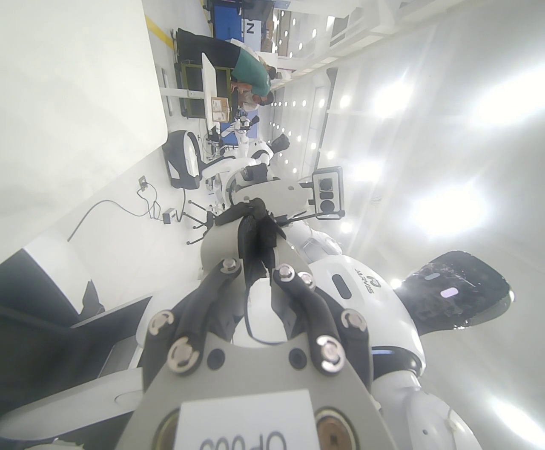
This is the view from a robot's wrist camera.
what is distance of point column 396, row 55 to the camera
In this image, the depth of point column 396, row 55 is roughly 13.4 feet.
distance from camera to point column 447, row 274?
Along the camera's viewing axis, point column 447, row 274 is 1.6 feet out.
Depth of point column 428, row 34 from the viewer?
The range from the camera to point column 428, row 34 is 11.5 feet.
For this image, determine the depth of point column 296, row 117.
Measured from the camera, point column 296, row 117 is 22.9 feet away.
Assess if point column 109, row 58 is at a larger distance from the camera than point column 217, row 300. Return a boolean.
true
depth of point column 157, row 47
Point column 157, row 47 has a depth from the camera of 6.7 feet.
Any idea how far point column 217, row 300 is from point column 428, row 34?
The direct distance between point column 217, row 300 and point column 428, row 34 works out to 19.1 feet.
